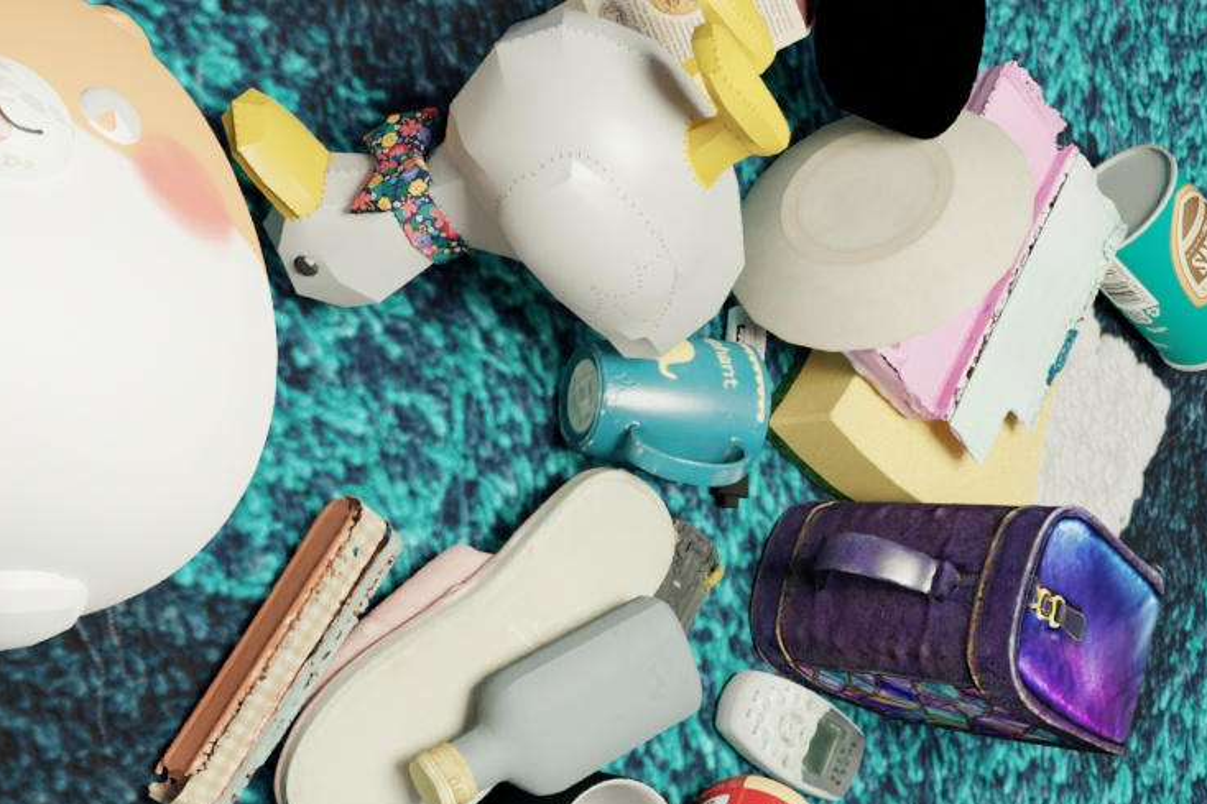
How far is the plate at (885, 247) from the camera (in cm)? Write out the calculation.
Edge pixels: (742, 224), (1032, 224)
Actual span across the line of sight ≈ 17.3 cm
Apparent span = 1032 − 742 = 290 px
Focal length ≈ 1510 px
Depth = focal length × actual span / apparent span = 1510 × 17.3 / 290 = 90.1 cm
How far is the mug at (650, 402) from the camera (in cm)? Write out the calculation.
Edge pixels: (557, 411), (770, 411)
Actual span across the line of sight ≈ 12.3 cm
Apparent span = 770 − 557 = 213 px
Depth = focal length × actual span / apparent span = 1510 × 12.3 / 213 = 87.2 cm
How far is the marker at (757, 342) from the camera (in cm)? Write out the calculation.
Edge pixels: (744, 310), (731, 507)
Actual span across the line of sight ≈ 12.4 cm
Apparent span = √((744 − 731)² + (507 − 310)²) = 197 px
Depth = focal length × actual span / apparent span = 1510 × 12.4 / 197 = 95.0 cm
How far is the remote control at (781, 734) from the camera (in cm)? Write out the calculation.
Edge pixels: (719, 695), (859, 767)
Actual span across the line of sight ≈ 10.1 cm
Apparent span = √((859 − 719)² + (767 − 695)²) = 157 px
Depth = focal length × actual span / apparent span = 1510 × 10.1 / 157 = 97.1 cm
